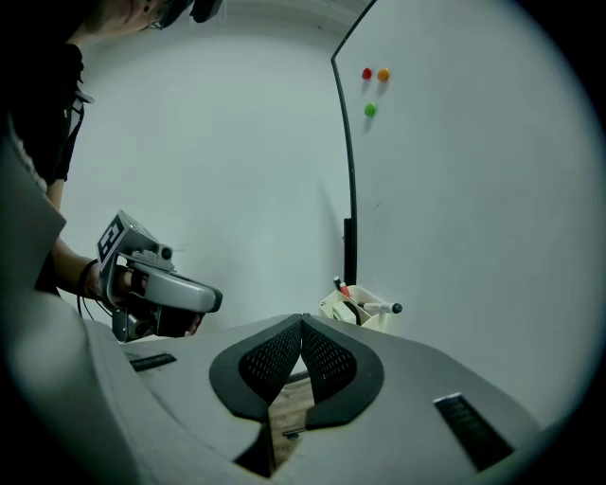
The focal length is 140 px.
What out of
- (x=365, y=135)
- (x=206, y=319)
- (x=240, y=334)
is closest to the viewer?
(x=240, y=334)

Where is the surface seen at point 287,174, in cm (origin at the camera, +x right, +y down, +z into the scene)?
(-8.3, -35.3, 70.7)

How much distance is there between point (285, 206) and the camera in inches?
28.37

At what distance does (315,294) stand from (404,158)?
0.779 m

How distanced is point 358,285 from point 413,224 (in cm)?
20.1

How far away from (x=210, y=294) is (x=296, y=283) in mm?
687

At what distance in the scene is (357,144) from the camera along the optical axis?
280 millimetres

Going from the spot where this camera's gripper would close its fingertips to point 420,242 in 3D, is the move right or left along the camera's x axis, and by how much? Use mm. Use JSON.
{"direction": "right", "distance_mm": 181}

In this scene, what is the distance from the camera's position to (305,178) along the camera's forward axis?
0.737 metres

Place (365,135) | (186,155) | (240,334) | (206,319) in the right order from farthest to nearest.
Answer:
(206,319) → (186,155) → (365,135) → (240,334)

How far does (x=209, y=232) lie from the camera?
0.620 meters

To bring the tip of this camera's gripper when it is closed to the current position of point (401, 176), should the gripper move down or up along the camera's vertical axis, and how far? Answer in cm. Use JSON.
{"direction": "up", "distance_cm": 15.9}

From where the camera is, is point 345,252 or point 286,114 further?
point 286,114

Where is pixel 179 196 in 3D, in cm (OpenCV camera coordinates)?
(-60.9, -22.4, 55.7)

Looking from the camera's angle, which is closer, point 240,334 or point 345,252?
point 240,334

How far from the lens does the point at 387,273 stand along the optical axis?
9.56 inches

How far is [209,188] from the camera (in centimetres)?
60.0

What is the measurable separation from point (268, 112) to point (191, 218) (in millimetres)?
712

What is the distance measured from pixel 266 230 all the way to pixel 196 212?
36.1cm

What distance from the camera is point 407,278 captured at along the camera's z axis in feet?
0.659

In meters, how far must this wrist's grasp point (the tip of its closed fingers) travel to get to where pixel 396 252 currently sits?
0.207

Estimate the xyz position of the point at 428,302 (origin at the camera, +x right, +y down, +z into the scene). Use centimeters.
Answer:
(18.6, 9.0, 16.3)

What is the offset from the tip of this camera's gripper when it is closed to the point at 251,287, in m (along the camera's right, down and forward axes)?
(-0.263, 0.184, 0.597)

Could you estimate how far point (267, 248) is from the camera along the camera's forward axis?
713 millimetres

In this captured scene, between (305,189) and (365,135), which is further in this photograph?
(305,189)

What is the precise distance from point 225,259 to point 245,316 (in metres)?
0.338

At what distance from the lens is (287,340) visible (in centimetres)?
8.5
